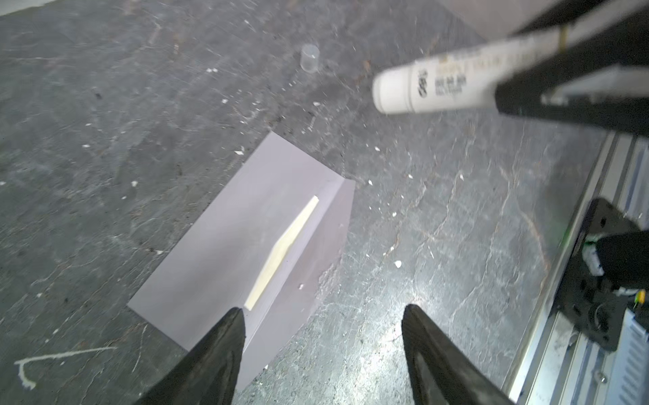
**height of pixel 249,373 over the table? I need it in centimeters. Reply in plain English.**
It's 0.0 centimetres up.

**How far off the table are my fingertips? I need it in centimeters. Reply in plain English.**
The drop is 14.7 centimetres.

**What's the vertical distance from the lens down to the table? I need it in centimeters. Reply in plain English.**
The camera is at 25.2 centimetres.

